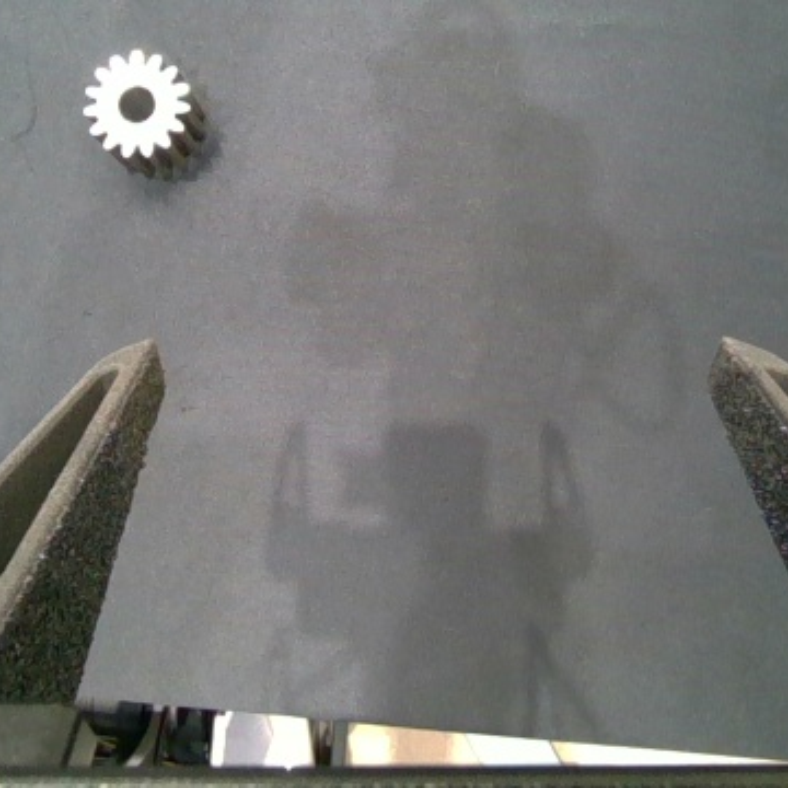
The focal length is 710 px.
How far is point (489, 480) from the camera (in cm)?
29.3
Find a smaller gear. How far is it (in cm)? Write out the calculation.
Pixel: (145, 110)
Edges: (115, 151), (178, 73)
Size in pixels = sqrt((178 - 115)^2 + (151 - 73)^2) = 100 px
Real size ≈ 4.0 cm
Depth = focal length * real size / size in pixels = 710 * 4.0 / 100 = 28.4 cm
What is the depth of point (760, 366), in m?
0.112
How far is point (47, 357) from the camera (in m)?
0.301
